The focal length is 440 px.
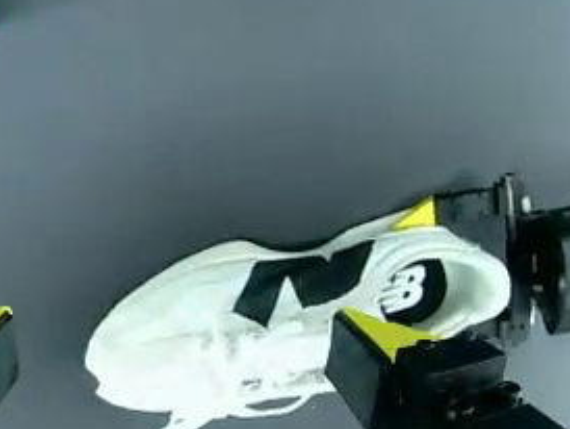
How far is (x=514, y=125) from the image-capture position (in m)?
0.396

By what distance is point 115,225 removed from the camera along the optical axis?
1.006 feet

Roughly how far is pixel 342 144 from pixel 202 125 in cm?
11.1

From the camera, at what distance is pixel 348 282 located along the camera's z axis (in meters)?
0.273

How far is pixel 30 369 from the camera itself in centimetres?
30.2

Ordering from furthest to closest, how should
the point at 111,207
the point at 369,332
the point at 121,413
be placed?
1. the point at 121,413
2. the point at 111,207
3. the point at 369,332

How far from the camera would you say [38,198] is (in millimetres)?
288

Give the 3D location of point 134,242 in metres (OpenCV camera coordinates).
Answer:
(-0.110, 0.022, 0.312)

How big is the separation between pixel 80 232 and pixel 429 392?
0.942ft

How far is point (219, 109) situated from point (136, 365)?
192 millimetres

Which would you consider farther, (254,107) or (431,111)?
(431,111)

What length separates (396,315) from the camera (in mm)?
329

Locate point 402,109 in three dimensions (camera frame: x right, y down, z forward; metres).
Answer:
(0.102, -0.084, 0.357)

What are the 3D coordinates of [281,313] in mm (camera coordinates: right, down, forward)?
(0, 61, 270)

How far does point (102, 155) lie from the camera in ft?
0.976

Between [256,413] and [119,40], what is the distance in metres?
0.308

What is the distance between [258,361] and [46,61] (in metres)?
0.260

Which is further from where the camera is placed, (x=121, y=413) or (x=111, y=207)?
(x=121, y=413)

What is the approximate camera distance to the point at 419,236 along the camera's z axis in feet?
0.994

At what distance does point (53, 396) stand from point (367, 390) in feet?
1.050

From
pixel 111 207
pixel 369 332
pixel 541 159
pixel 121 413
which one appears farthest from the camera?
pixel 541 159

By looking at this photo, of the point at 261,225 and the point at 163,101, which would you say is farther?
the point at 261,225

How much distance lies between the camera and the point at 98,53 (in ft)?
0.940
